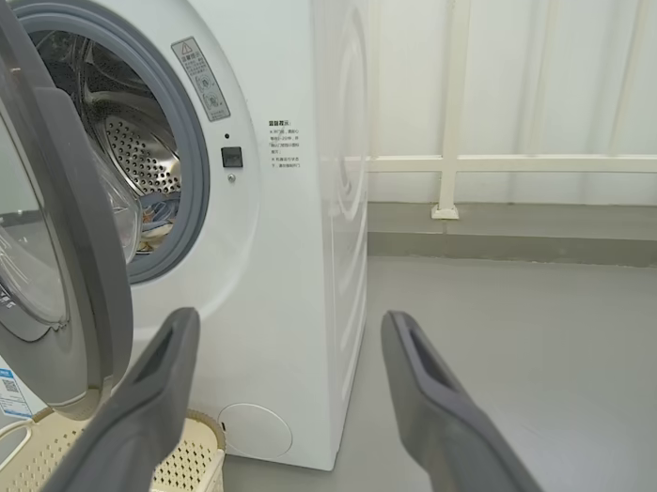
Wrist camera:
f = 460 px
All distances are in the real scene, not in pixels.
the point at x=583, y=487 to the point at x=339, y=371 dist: 34.7 cm
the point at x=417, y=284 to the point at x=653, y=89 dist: 74.2 cm
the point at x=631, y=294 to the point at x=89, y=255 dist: 116.4 cm
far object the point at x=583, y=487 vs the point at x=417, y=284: The point at x=417, y=284
